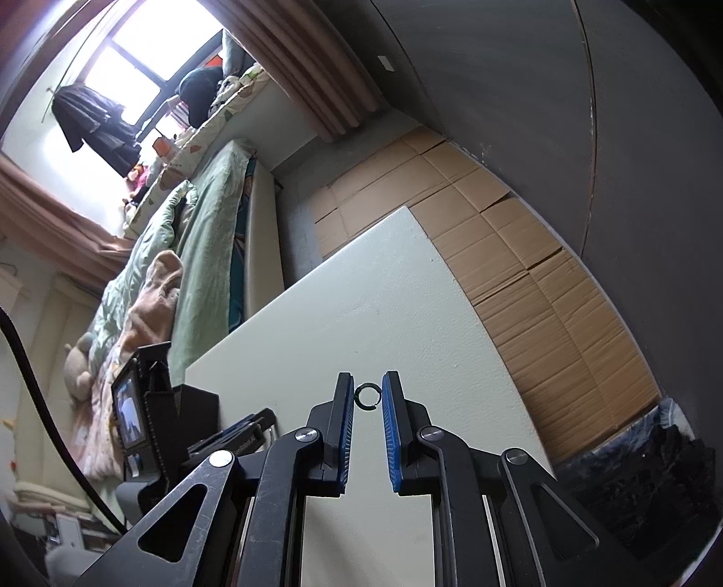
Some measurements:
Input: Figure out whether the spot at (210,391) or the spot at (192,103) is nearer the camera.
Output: The spot at (210,391) sits closer.
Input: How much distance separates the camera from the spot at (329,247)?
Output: It's 1045 millimeters away.
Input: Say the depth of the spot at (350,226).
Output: About 1033 millimeters.
